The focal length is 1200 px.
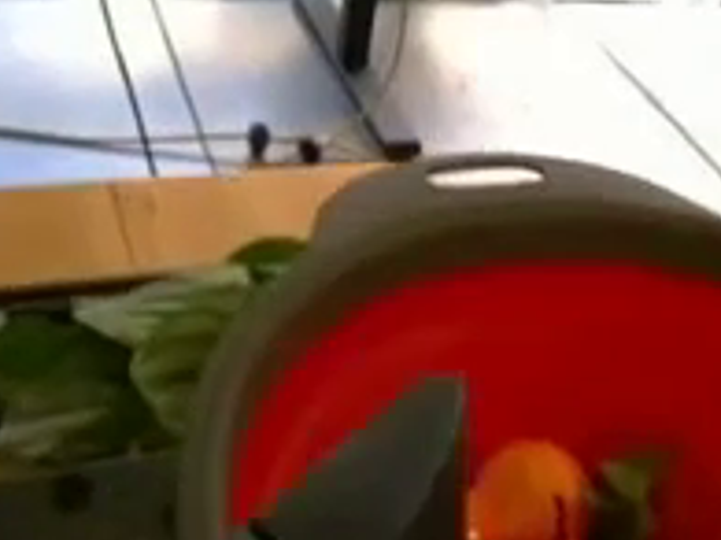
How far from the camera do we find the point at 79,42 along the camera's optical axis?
2627 millimetres

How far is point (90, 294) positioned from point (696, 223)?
1.204 ft

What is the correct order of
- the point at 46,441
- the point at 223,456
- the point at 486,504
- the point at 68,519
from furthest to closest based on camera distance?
the point at 46,441, the point at 68,519, the point at 486,504, the point at 223,456

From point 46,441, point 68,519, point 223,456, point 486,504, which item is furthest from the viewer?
point 46,441

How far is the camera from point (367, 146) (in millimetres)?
2396

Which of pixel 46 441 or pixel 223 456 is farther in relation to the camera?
pixel 46 441

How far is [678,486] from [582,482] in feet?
0.083

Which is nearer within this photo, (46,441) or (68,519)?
(68,519)

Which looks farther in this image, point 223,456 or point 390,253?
point 390,253

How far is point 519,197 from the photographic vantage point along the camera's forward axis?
301mm

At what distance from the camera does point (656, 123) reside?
2.650 metres

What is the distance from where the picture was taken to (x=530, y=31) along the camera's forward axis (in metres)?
2.967

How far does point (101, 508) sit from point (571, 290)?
13.0cm

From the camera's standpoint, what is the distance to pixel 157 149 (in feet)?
7.504

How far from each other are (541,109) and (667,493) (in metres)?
2.405

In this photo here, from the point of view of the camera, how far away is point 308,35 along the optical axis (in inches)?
109.26

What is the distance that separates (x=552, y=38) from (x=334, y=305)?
2.779 meters

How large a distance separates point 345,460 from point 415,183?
0.223 m

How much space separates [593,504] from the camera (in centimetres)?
28.3

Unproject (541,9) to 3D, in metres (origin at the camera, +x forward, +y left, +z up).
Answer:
(3.083, -0.480, 0.683)

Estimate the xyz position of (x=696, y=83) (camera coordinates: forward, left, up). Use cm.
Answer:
(286.6, -83.2, 46.0)

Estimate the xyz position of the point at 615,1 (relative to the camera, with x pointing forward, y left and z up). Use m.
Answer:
(3.212, -0.706, 0.737)

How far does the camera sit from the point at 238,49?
267.5 centimetres
